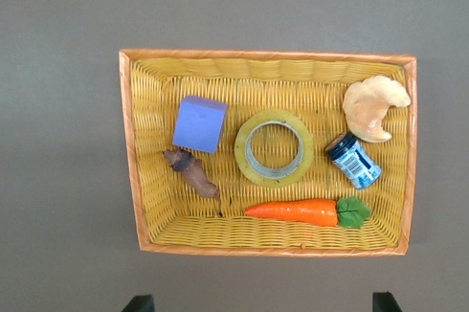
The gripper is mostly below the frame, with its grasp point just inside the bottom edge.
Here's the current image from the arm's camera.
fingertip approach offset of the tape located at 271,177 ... 15 inches
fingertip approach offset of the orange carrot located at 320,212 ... 15 inches
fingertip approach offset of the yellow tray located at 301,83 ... 16 inches
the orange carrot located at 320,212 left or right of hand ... Right
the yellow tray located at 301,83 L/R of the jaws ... Right
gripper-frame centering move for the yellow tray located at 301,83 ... Right: 1 inch and up: 5 inches
